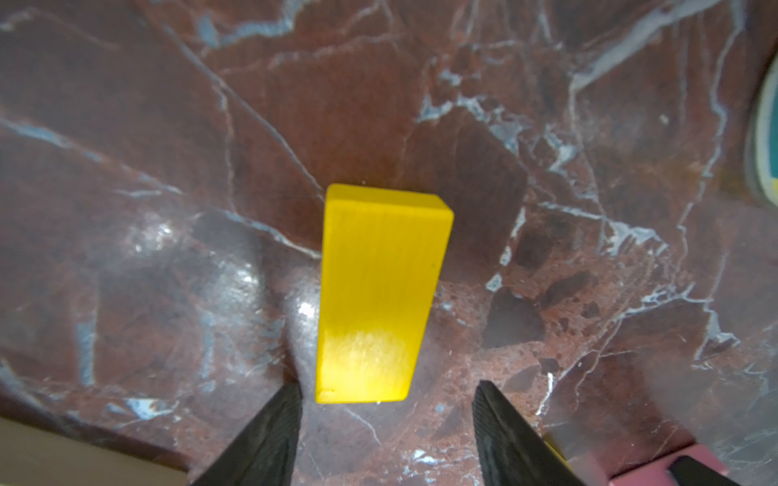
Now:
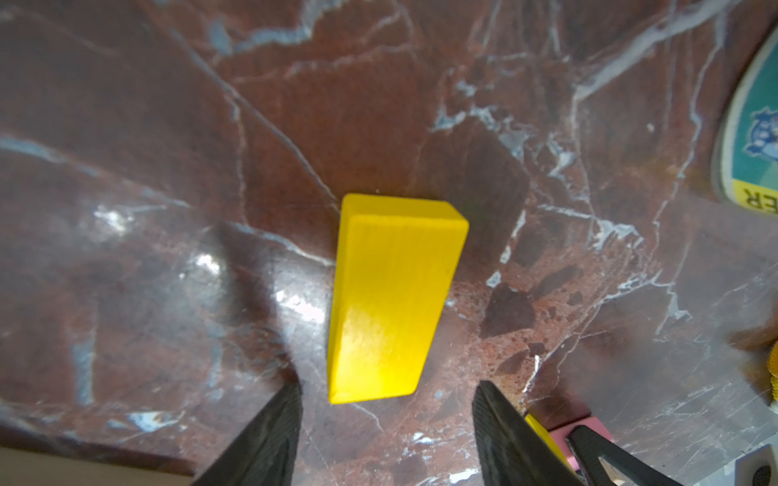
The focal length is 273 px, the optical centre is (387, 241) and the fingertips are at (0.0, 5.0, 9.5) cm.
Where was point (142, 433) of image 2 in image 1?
[139, 420]
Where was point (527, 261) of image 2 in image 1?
[531, 265]
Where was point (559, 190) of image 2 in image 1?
[562, 187]
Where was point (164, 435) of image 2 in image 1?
[159, 425]
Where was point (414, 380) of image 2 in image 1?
[405, 384]
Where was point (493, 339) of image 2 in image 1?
[498, 350]
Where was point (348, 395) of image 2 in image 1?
[334, 395]
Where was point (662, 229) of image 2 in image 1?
[690, 235]
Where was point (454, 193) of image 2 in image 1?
[444, 187]
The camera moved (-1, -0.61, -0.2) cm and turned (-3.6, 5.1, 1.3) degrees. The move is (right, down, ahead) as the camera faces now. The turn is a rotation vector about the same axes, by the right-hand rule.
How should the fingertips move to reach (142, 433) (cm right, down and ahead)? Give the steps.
In image 1: (139, 420)
Lens distortion: small
Corrected for the turn = (139, 420) rotated by (3.6, -5.1, -1.3) degrees = (107, 417)
Parallax in x = 107 - 142 = -35 px
Pixels from centre = 107 - 387 = -280 px
Depth = (focal length * move right - pixels from centre * move ahead) / parallax = (273 * (-1) - (-280) * (-0.2)) / (-35) = (-273 - 56) / (-35) = -329 / (-35) = 9.4 cm
Right of the camera: about -8.5 cm
Down from the camera: about 6.2 cm
Offset = (right, down, depth) - fingertips = (-8.5, 6.2, 9.4) - (0.0, 5.0, 9.5) = (-8.5, 1.2, -0.1) cm
Is that point where the fingertips would close? no
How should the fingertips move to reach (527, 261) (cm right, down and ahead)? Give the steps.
In image 1: (531, 265)
Lens distortion: small
Corrected for the turn = (531, 265) rotated by (3.6, -5.1, -1.3) degrees = (501, 244)
Parallax in x = 501 - 527 = -26 px
Pixels from centre = 501 - 387 = 114 px
Depth = (focal length * move right - pixels from centre * move ahead) / parallax = (273 * (-1) - 114 * (-0.2)) / (-26) = (-273 - (-22.8)) / (-26) = -250.2 / (-26) = 9.6 cm
Right of the camera = (x - centre x) * depth / focal length = (527 - 387) * 9.6 / 273 = 4.9 cm
Down from the camera = (y - centre y) * depth / focal length = (261 - 241) * 9.6 / 273 = 0.7 cm
Offset = (right, down, depth) - fingertips = (4.9, 0.7, 9.6) - (0.0, 5.0, 9.5) = (4.9, -4.3, 0.1) cm
Is that point where the fingertips would close? no
